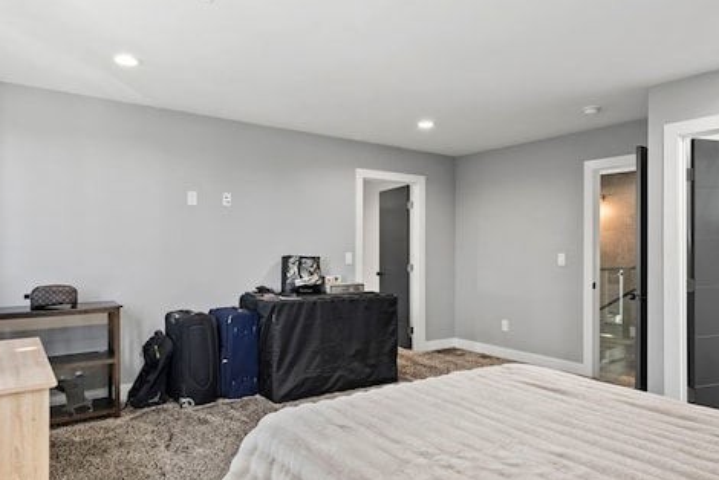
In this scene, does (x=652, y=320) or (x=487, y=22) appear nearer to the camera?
(x=487, y=22)

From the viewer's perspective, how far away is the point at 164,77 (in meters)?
3.37

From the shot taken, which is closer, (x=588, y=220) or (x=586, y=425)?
(x=586, y=425)

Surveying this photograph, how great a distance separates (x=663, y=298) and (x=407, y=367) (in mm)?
2456

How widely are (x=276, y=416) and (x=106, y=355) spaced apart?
2.41 m

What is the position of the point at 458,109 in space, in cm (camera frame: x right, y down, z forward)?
(83, -110, 407)

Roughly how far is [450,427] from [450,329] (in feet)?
15.1

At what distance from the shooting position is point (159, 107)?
4.10 m

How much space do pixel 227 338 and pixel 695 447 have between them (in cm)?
322

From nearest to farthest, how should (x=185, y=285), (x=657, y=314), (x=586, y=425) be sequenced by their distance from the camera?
(x=586, y=425), (x=657, y=314), (x=185, y=285)

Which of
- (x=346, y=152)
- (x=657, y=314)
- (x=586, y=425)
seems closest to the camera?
(x=586, y=425)

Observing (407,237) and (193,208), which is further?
(407,237)

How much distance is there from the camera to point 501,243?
554cm

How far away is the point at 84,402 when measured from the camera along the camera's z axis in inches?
137

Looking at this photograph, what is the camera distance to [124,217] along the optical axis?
3931 mm

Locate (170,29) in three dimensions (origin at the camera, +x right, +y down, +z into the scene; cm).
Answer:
(-102, -113, 265)

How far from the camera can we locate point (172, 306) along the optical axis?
4.12 meters

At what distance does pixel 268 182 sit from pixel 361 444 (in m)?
3.56

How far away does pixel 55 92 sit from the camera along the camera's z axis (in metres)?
3.70

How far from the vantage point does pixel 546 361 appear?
5012 millimetres

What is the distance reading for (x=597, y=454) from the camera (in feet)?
4.38

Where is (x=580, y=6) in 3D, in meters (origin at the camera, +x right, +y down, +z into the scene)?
(1.07, -1.13, 2.35)

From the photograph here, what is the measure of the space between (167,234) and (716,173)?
424 cm
